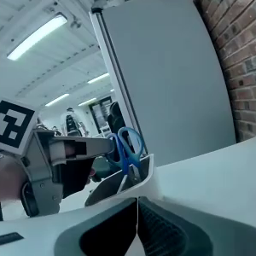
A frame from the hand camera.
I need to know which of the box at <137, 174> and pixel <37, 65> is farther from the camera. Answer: Pixel <37, 65>
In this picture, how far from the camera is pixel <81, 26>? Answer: 217.4 centimetres
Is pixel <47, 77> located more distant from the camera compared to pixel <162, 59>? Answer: Yes
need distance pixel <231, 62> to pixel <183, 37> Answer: 27.5 centimetres
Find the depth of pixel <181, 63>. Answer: 54.6 centimetres
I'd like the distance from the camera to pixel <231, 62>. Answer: 49.4 centimetres
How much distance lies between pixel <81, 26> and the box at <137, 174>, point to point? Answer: 302.8 centimetres
